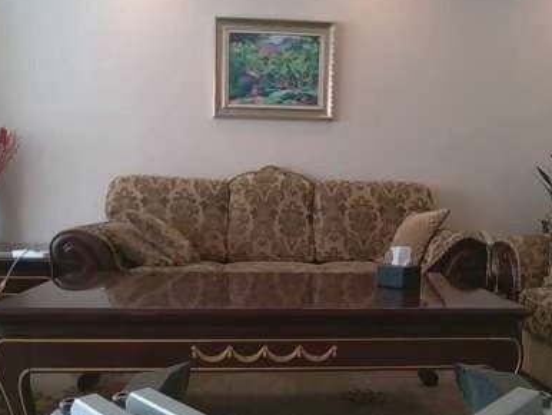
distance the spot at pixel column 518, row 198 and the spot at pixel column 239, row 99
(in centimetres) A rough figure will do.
Best guess: 203 cm.
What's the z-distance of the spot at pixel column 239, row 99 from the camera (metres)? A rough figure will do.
Looks like 3.77 m.
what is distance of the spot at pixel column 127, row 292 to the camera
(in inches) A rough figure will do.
Roughly 76 in.
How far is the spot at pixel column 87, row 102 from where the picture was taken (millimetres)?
About 3731 mm.
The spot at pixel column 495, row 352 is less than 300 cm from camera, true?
yes
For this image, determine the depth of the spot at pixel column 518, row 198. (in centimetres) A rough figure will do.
Estimated at 385 cm.
